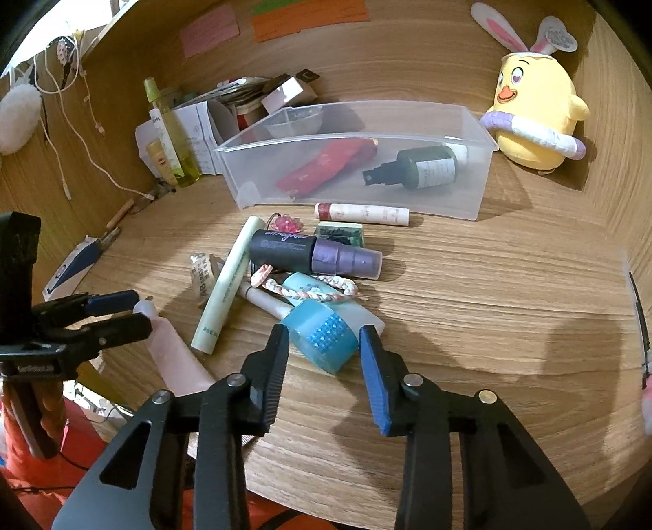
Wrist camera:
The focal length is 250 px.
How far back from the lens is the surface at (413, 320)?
Looks like 14.3 cm.
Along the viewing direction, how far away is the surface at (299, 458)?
I'd say 10.0 cm.
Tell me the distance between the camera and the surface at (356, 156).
Somewhere near 18.7 cm.
